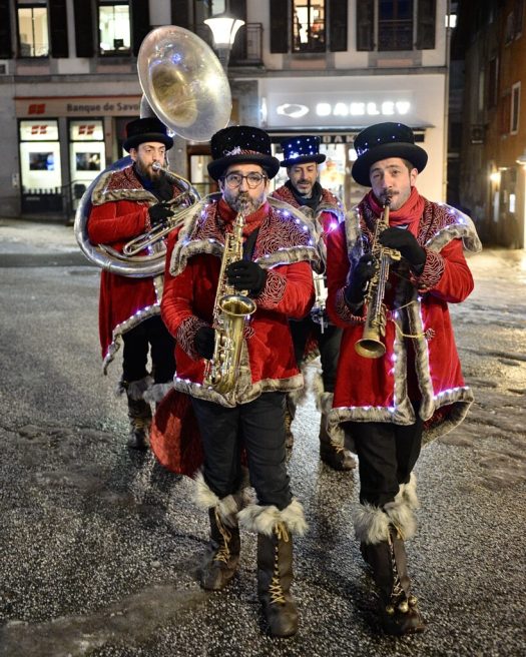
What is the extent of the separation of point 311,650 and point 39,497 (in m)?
2.15

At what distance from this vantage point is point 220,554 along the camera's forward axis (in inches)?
141

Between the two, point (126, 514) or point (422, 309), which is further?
point (126, 514)

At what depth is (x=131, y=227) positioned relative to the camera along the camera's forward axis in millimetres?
4949

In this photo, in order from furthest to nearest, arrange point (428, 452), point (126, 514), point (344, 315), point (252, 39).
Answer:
point (252, 39) > point (428, 452) > point (126, 514) > point (344, 315)

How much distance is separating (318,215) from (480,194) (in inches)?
1070

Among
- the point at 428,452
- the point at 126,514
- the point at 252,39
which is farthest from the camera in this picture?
the point at 252,39

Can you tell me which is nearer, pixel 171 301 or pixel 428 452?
pixel 171 301

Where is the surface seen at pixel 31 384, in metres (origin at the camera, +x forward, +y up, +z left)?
(6.94, -0.51, 2.14)

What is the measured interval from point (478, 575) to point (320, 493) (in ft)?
4.01

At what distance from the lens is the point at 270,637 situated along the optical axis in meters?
3.13

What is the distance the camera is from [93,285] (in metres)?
13.0

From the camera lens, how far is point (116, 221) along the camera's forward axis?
16.2 feet

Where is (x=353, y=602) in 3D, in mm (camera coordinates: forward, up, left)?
(3398, -1242, -409)

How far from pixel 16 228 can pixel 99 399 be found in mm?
18578

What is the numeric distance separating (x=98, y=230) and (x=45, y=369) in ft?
9.51

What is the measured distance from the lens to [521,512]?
4.32 metres

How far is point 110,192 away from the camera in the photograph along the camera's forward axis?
4.96 metres

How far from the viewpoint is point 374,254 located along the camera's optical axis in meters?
2.99

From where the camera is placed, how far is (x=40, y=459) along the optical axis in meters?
5.14

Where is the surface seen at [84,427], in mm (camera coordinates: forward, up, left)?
(5797, -763, 1379)

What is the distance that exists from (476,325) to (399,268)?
7.23m

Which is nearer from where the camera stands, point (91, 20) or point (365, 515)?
point (365, 515)
